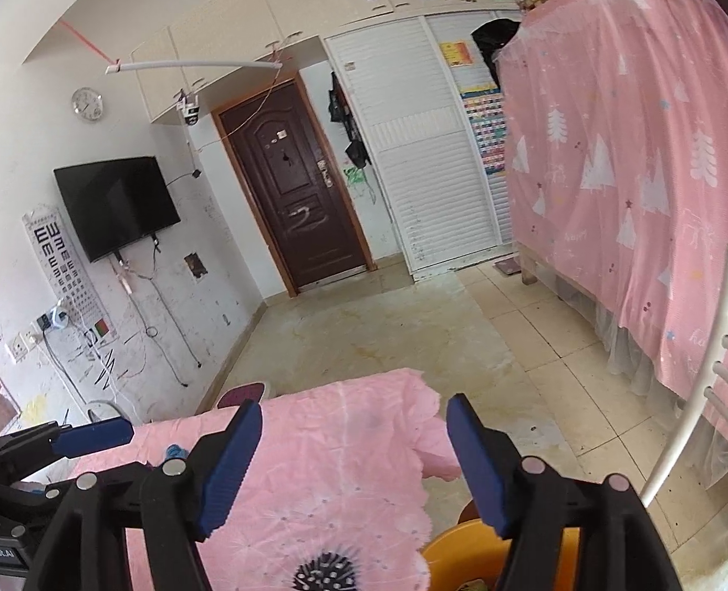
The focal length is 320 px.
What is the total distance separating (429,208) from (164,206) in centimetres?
187.7

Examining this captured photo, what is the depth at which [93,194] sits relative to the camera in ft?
3.923

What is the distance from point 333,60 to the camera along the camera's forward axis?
183.9 cm

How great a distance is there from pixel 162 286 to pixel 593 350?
236.6 centimetres

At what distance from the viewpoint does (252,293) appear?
2.974 m

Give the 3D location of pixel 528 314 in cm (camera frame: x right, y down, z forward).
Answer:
(90.3, 9.1, 160.3)

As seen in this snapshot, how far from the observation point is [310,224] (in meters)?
2.932

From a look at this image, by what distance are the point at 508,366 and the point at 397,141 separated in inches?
64.59

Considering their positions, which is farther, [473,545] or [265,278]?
[265,278]

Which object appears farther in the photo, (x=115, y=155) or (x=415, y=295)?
(x=415, y=295)

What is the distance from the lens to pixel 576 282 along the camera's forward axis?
1247 mm

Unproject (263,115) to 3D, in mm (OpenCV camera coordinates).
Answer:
(-891, -1673, 2525)

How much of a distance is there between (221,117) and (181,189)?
88.2 cm

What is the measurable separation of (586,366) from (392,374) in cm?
119.9

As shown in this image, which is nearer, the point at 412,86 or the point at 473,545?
the point at 473,545

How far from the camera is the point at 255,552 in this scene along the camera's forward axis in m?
0.184

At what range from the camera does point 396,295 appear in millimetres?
2384

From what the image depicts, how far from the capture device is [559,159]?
1.161 m

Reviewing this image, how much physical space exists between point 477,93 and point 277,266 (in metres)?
2.337

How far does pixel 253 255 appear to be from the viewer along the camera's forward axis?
2.993 m

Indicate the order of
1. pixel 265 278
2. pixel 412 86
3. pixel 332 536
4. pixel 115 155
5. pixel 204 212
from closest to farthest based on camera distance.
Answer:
1. pixel 332 536
2. pixel 115 155
3. pixel 412 86
4. pixel 204 212
5. pixel 265 278

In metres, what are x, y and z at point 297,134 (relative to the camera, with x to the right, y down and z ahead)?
(-0.583, -1.474, 2.621)

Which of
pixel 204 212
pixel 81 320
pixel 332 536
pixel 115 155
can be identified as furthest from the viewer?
pixel 204 212
